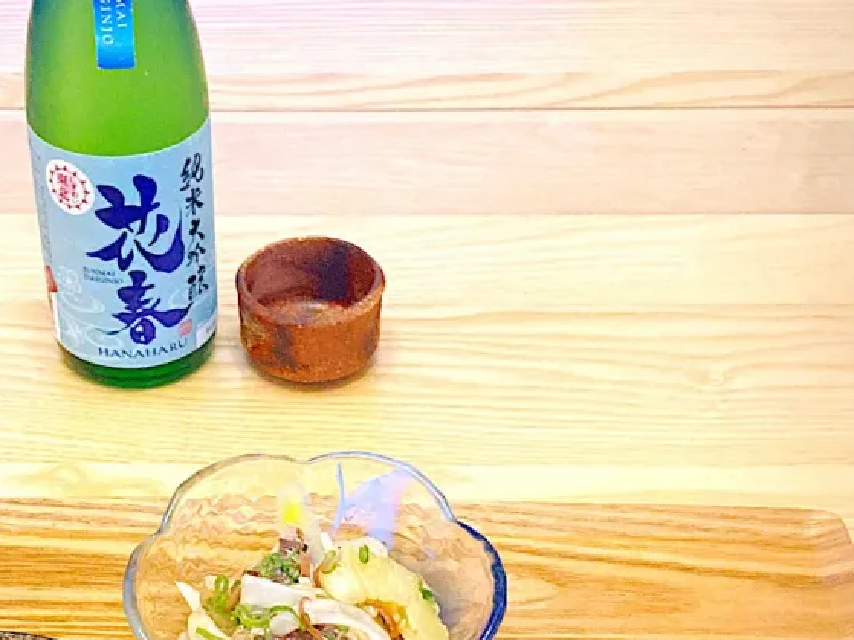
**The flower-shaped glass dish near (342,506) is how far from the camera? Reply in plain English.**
The depth of the flower-shaped glass dish near (342,506) is 0.746 meters.

